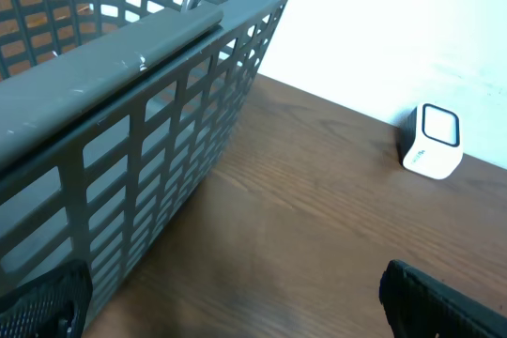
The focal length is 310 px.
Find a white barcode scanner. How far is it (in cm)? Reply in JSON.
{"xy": [431, 146], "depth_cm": 51.9}
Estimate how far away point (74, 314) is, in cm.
8.6
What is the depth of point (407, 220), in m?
0.465
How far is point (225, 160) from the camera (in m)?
0.457
